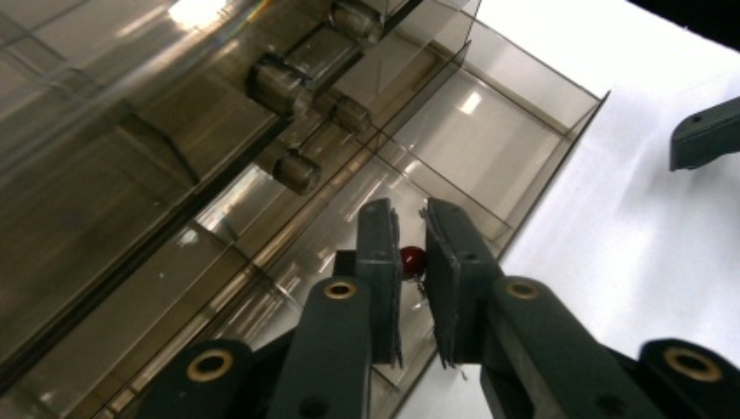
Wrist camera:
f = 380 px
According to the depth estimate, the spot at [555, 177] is 0.177 m from the camera.
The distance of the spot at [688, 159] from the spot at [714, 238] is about 0.044 m.
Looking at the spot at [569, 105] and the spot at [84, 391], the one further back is the spot at [569, 105].
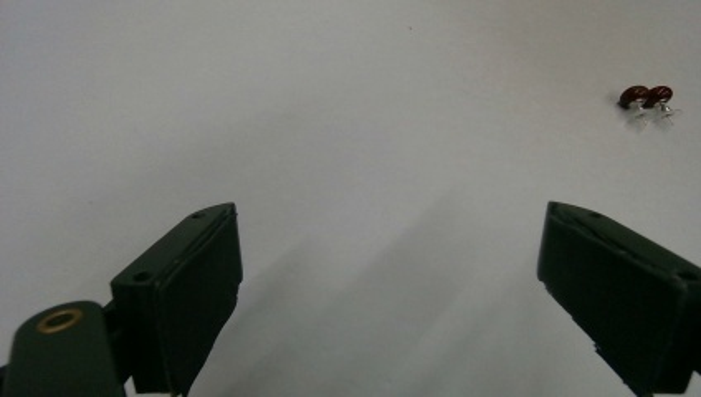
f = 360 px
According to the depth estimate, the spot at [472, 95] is 0.174 m from the camera.
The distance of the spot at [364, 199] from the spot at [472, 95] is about 0.081 m.
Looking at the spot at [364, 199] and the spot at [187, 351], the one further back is the spot at [364, 199].
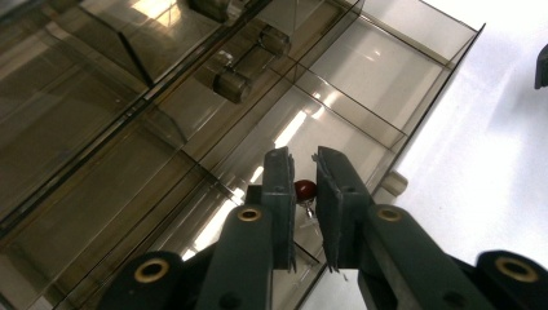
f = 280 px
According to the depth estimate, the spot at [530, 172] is 0.145 m from the camera.
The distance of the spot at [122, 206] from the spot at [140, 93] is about 0.041 m.
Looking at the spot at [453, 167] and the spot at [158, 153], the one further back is the spot at [453, 167].
